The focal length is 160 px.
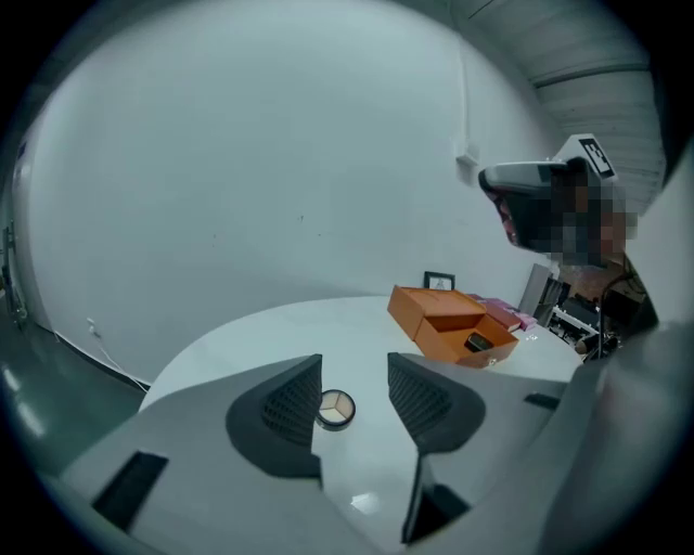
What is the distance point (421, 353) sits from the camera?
0.969 feet

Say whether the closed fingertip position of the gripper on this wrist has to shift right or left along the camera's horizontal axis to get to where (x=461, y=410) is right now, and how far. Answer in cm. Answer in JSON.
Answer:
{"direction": "right", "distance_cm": 3.6}

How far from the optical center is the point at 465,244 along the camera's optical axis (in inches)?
22.49

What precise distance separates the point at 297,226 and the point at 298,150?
0.205m

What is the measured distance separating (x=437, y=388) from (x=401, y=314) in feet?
1.101

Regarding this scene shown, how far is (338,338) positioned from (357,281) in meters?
0.229

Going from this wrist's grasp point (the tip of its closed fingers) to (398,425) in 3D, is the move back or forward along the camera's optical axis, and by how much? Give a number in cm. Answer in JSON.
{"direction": "forward", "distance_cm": 4.9}

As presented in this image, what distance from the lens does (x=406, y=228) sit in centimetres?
49.3

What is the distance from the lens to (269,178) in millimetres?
363

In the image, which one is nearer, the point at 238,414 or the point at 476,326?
the point at 238,414

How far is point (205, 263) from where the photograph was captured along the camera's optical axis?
384mm

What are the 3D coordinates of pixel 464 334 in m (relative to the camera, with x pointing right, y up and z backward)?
(0.305, -0.151, -0.366)

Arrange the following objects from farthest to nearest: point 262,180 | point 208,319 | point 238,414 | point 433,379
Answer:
point 208,319
point 262,180
point 433,379
point 238,414

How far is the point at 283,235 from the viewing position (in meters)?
0.419

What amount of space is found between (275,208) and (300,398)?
0.432 m

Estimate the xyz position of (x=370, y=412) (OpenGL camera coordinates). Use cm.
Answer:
(2.8, -17.5, -17.5)

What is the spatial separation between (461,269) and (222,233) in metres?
0.849

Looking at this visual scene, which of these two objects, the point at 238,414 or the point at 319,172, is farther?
the point at 319,172

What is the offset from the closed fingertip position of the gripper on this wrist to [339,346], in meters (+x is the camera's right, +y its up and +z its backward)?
(-0.024, -0.076, -0.182)

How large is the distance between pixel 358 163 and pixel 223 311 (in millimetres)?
598

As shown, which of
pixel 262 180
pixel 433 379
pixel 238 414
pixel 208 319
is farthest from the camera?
pixel 208 319

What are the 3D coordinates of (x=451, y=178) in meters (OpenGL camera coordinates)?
(0.363, 0.350, -0.470)

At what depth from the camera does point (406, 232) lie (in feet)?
1.632

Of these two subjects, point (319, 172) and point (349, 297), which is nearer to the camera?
point (319, 172)

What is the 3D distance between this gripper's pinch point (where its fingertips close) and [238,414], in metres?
0.083

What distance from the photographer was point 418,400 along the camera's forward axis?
0.252ft

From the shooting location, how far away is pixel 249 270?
1.390 ft
